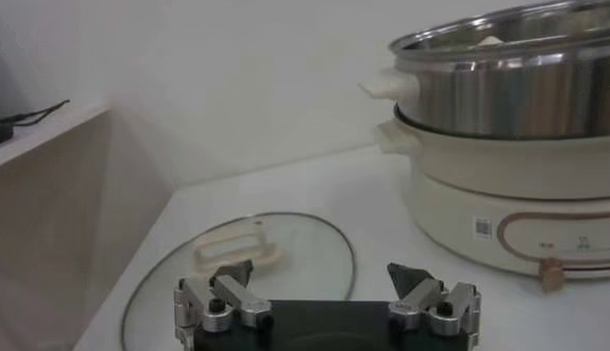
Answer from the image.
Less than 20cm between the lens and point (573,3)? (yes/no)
No
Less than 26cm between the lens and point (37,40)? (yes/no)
No
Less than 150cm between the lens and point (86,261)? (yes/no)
Yes
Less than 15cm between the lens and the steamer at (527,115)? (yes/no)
No
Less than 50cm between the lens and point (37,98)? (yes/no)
No
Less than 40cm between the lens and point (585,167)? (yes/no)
Yes
